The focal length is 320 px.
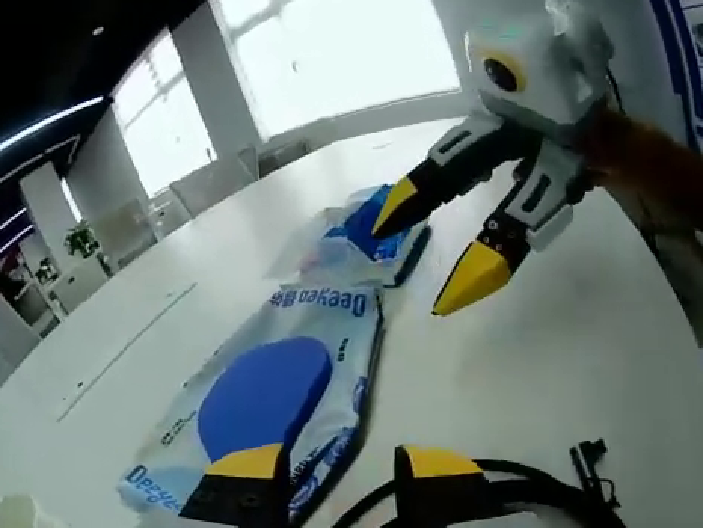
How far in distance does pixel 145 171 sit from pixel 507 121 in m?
4.828

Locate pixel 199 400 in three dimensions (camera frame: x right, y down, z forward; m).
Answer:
(-0.107, 0.093, 0.191)

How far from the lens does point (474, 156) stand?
194 mm

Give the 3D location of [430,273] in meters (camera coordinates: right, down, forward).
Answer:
(0.071, 0.008, 0.280)

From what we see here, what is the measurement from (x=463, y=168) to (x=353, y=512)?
0.693ft

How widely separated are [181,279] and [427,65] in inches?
82.49

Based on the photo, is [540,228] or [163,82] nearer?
[540,228]

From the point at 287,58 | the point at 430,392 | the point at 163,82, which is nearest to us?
the point at 430,392

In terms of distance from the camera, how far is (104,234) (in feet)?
6.981

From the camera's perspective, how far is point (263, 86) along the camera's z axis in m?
2.467

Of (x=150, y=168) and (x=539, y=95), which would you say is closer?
(x=539, y=95)

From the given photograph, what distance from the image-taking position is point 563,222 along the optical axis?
0.483 ft

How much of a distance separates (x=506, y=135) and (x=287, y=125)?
2.745 metres

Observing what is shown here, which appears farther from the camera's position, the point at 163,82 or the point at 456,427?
the point at 163,82

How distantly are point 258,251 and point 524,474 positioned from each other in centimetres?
44.6

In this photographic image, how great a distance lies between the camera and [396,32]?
1781 mm

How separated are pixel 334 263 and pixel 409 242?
7.7 centimetres

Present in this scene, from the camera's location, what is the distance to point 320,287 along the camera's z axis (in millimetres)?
256

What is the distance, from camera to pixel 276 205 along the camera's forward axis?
0.711 metres

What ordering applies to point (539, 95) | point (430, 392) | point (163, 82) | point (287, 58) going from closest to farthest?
point (539, 95), point (430, 392), point (287, 58), point (163, 82)

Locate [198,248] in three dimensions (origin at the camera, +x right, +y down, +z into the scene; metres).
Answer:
(-0.327, -0.040, 0.628)

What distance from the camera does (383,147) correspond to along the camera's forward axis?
105.3cm

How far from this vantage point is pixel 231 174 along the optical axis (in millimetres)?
1573
